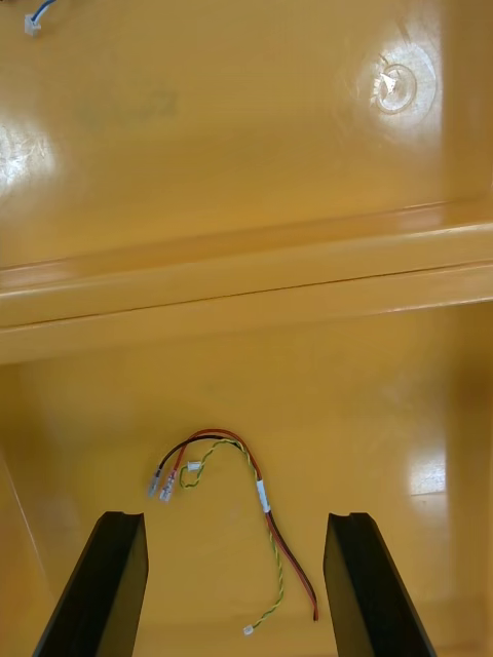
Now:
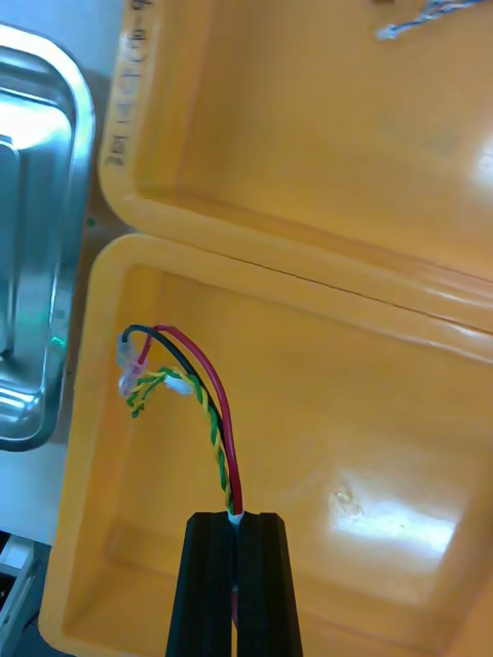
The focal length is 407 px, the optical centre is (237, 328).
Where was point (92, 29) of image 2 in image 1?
out of view
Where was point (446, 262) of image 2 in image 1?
[235, 225]
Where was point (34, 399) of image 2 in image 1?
out of view
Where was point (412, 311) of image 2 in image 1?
[156, 307]
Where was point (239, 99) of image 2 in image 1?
out of view
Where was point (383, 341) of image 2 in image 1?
[221, 336]
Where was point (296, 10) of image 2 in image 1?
out of view
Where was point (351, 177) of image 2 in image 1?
[89, 185]
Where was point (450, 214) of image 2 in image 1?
[209, 174]
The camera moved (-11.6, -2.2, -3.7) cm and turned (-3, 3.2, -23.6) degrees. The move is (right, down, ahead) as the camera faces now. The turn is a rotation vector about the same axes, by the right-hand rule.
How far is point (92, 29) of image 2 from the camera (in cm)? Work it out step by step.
In image 1: out of view, so can't triangulate
Estimated depth ~ 22.5 cm
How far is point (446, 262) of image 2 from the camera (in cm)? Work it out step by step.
In image 1: (235, 225)
Lens distortion: small
Without the rotation = (235, 225) rotated by (3, -3.2, 23.6) degrees = (259, 206)
Parallax in x = 259 - 446 = -187 px
Pixels from centre = 259 - 237 = 22 px
Depth = (focal length * move right - pixels from centre * move ahead) / parallax = (407 * (-11.6) - 22 * (-3.7)) / (-187) = (-4721.2 - (-81.4)) / (-187) = -4639.8 / (-187) = 24.8 cm
